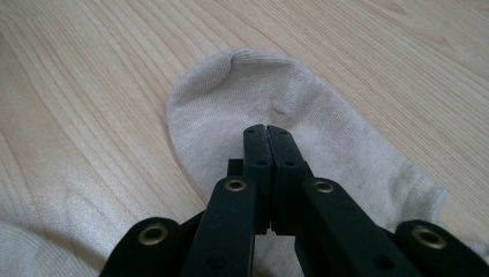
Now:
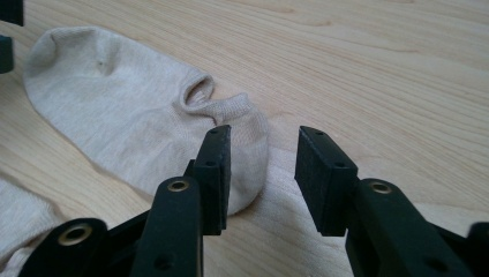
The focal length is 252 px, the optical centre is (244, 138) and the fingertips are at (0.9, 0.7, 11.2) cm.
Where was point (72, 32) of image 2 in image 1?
[260, 60]
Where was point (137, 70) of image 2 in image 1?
[328, 139]
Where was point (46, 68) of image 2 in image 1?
[200, 95]
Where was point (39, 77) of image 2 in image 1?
[188, 107]
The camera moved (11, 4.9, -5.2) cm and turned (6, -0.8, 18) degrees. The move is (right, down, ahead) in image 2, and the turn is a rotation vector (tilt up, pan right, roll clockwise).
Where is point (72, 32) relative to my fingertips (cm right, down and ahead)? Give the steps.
In image 1: (260, 60)
Lens distortion: small
With the camera's turn undone = (260, 60) rotated by (-6, 0.8, -18) degrees = (243, 86)
Parallax in x = 243 - 72 = 171 px
Pixels from centre = 243 - 244 = -1 px
Depth = (focal length * move right - pixels from centre * move ahead) / parallax = (252 * 11 - (-1) * (-5.2)) / 171 = (2772 - 5.2) / 171 = 2766.8 / 171 = 16.2 cm
Right of the camera = (x - centre x) * depth / focal length = (72 - 244) * 16.2 / 252 = -11.1 cm
Down from the camera = (y - centre y) * depth / focal length = (32 - 138) * 16.2 / 252 = -6.8 cm
Offset = (right, down, depth) - fingertips = (-11.1, -6.8, 16.2) - (0.9, 0.7, 11.2) = (-12.0, -7.5, 5.0) cm
Between the fingers? no
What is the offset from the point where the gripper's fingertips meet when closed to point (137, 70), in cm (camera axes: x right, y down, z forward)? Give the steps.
In image 1: (328, 139)
Lens distortion: small
With the camera's turn undone = (328, 139) rotated by (-6, 0.8, -18) degrees = (332, 138)
Parallax in x = 332 - 137 = 195 px
Pixels from centre = 332 - 244 = 88 px
Depth = (focal length * move right - pixels from centre * move ahead) / parallax = (252 * 11 - 88 * (-5.2)) / 195 = (2772 - (-457.6)) / 195 = 3229.6 / 195 = 16.6 cm
Right of the camera = (x - centre x) * depth / focal length = (137 - 244) * 16.6 / 252 = -7.0 cm
Down from the camera = (y - centre y) * depth / focal length = (70 - 138) * 16.6 / 252 = -4.5 cm
Offset = (right, down, depth) - fingertips = (-7.0, -4.5, 16.6) - (0.9, 0.7, 11.2) = (-7.9, -5.2, 5.4) cm
Between the fingers? no
